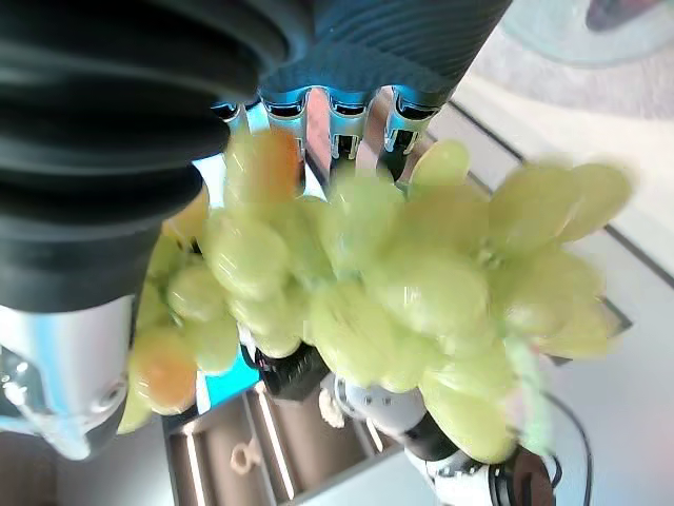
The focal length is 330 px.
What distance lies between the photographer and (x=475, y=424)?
124mm

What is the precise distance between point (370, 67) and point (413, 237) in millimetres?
44

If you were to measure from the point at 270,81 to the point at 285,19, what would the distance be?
0.084ft

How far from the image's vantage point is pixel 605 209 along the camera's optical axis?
91 mm

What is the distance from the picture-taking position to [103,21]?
4.2 cm

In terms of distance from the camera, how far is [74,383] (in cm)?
7.4

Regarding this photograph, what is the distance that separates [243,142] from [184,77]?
57mm

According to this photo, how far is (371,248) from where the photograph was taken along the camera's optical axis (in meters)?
0.094

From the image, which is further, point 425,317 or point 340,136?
point 340,136

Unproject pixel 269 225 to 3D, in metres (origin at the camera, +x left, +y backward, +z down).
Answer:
(0.018, -0.110, -0.015)

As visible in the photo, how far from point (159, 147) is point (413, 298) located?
64 mm

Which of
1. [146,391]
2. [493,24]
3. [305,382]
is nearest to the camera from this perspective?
[493,24]

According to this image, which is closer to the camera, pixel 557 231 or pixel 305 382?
pixel 557 231

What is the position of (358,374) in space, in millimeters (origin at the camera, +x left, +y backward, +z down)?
(-10, -98, 31)

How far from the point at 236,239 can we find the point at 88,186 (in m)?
0.055

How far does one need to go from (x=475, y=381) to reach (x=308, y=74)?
0.322 feet

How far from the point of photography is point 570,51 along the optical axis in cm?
61.2

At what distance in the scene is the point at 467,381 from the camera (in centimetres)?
10.2

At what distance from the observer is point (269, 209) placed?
113mm

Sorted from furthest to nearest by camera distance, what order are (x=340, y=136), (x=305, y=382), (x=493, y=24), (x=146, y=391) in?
(x=305, y=382) > (x=340, y=136) > (x=146, y=391) > (x=493, y=24)

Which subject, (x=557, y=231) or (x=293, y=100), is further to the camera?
(x=293, y=100)

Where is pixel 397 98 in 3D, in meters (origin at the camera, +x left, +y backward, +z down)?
(-0.024, -0.106, -0.054)

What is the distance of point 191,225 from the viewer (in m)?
0.120
